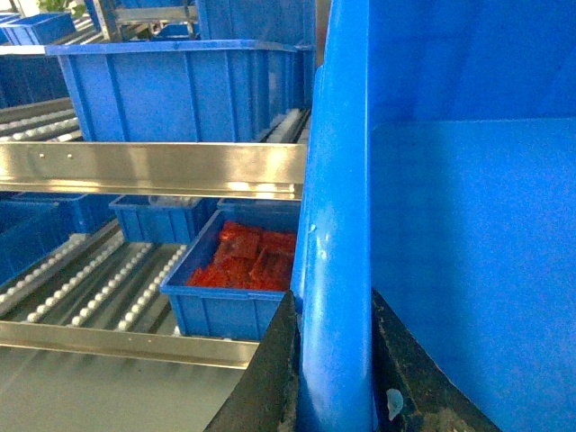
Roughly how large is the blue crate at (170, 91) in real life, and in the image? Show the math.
True size ≈ 46.8 cm
Edges: (69, 91), (293, 91)
Apparent size = 293 - 69 = 224 px
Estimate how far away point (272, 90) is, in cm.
75.4
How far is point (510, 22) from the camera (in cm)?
21.3
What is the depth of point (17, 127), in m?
0.99
